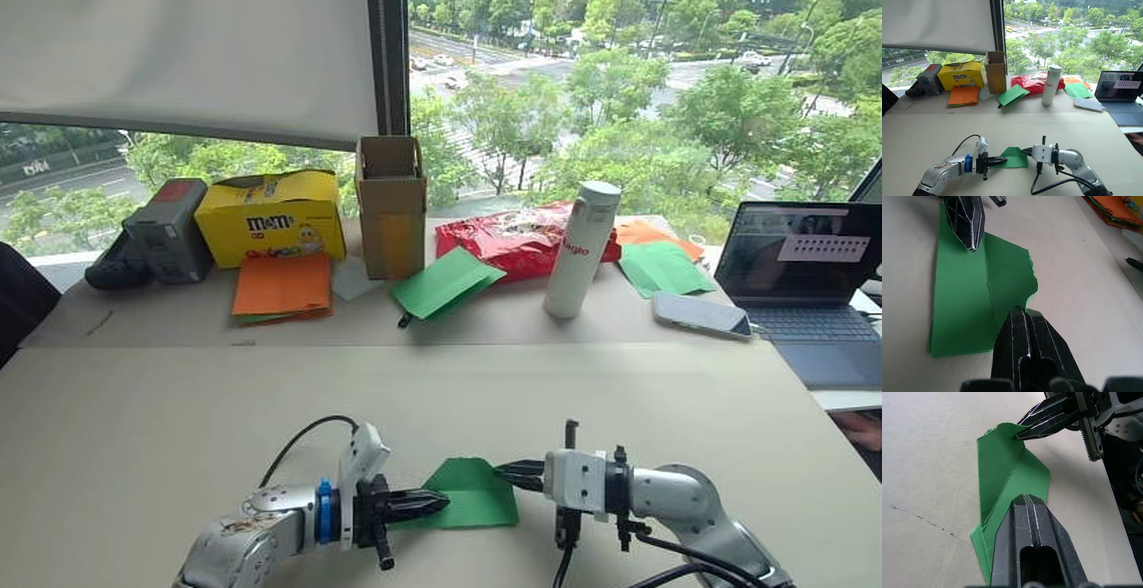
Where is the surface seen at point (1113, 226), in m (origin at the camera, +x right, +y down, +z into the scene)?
(0.242, -0.160, 0.377)

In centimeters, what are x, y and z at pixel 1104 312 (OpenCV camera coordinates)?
(9.6, 2.1, 16.6)

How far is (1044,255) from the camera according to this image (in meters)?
0.177

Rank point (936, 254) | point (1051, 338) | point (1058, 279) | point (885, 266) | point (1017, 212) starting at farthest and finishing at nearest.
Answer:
point (1017, 212)
point (1058, 279)
point (936, 254)
point (885, 266)
point (1051, 338)

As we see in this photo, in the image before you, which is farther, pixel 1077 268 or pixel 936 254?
pixel 1077 268

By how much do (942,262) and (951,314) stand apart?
0.043m

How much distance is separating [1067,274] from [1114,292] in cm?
7.6

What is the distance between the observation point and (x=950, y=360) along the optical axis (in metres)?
0.088

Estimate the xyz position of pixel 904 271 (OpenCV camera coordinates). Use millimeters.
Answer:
(-70, -13, 102)

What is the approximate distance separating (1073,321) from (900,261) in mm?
139

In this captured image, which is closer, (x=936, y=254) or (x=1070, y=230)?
(x=936, y=254)

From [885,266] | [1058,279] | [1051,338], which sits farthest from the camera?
[1058,279]

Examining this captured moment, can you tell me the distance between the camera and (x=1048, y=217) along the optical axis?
0.777ft

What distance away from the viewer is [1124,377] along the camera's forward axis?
0.147ft

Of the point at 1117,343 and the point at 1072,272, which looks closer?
the point at 1117,343

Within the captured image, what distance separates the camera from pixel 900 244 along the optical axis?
111 mm

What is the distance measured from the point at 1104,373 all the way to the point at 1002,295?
3.88 inches

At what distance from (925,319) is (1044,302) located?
0.092 m

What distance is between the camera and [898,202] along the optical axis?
5.10 inches

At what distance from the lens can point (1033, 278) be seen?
0.125 metres

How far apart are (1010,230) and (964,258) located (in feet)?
0.243

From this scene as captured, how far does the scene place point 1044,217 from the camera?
0.233 metres

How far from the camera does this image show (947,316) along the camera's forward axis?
10.1cm
